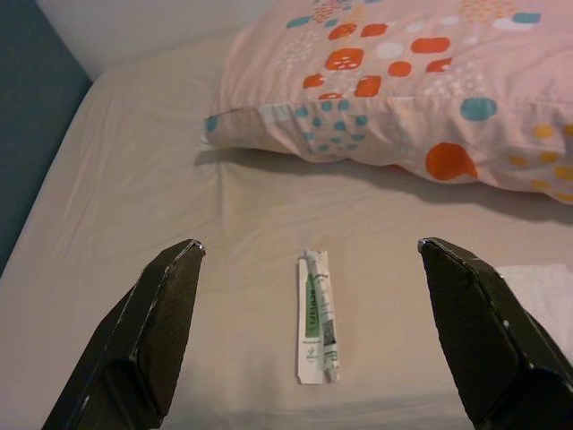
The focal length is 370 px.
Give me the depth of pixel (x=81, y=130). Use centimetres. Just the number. 80.5
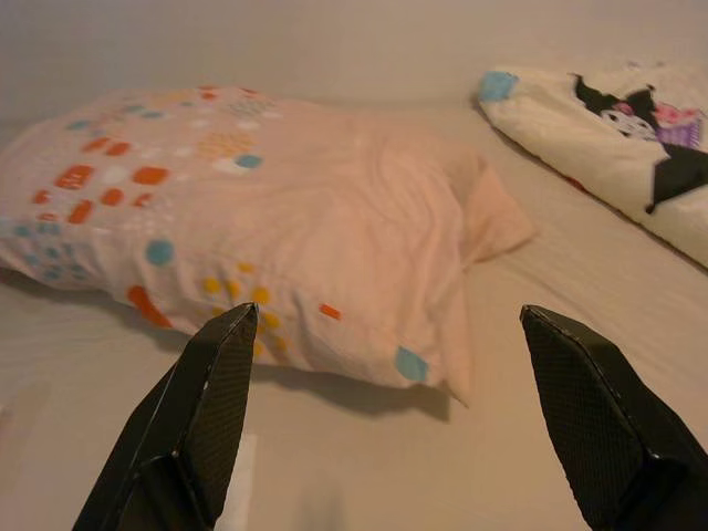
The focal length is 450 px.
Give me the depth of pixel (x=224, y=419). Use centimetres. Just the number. 8.3
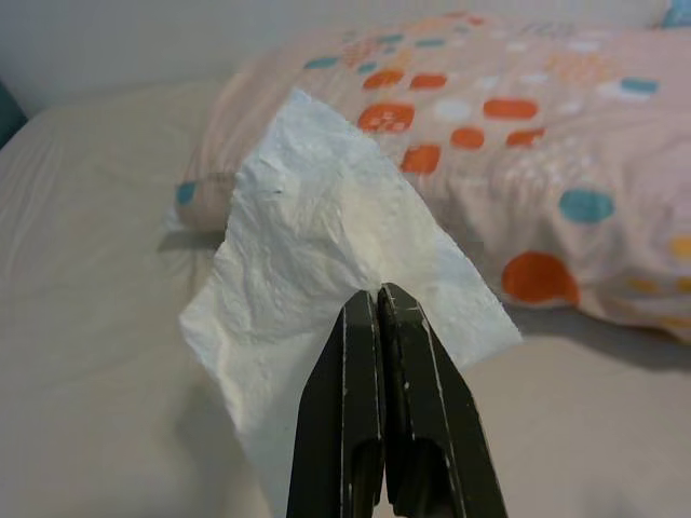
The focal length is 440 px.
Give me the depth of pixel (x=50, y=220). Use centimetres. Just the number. 58.5
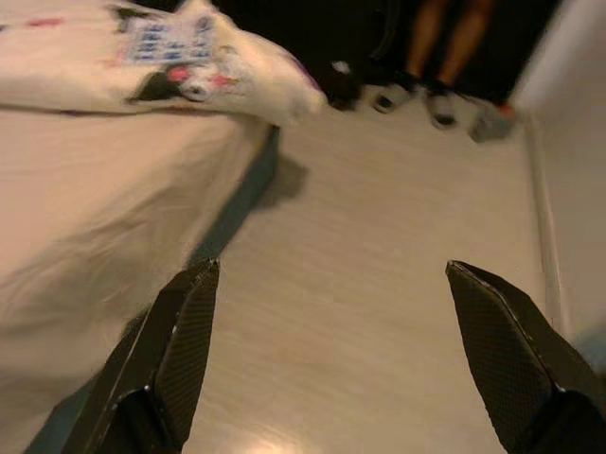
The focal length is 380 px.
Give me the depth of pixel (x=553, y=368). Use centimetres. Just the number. 6.8
